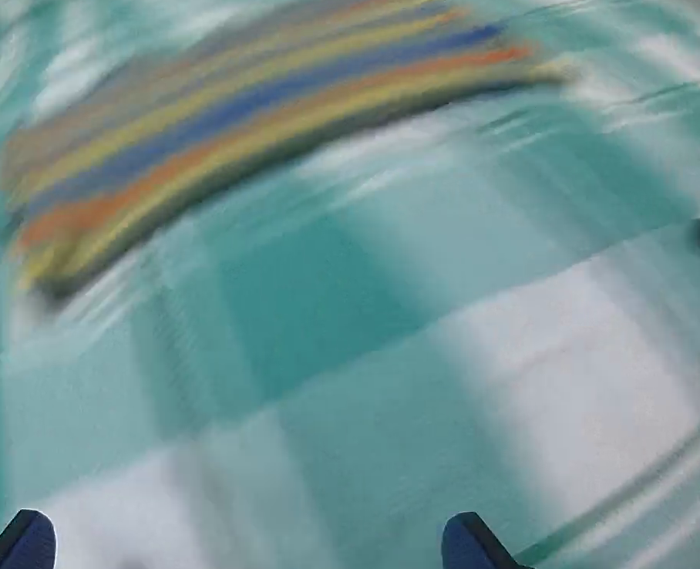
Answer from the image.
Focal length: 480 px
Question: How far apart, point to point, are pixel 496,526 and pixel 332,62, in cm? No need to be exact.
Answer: About 30 cm.

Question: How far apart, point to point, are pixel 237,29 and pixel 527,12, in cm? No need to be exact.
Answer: About 28 cm.

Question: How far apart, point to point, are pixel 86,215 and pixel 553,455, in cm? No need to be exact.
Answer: About 24 cm.

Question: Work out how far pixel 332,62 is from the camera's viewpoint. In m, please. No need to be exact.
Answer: About 0.31 m.

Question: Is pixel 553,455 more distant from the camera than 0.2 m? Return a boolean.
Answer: False

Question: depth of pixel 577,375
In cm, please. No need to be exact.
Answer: About 15 cm.

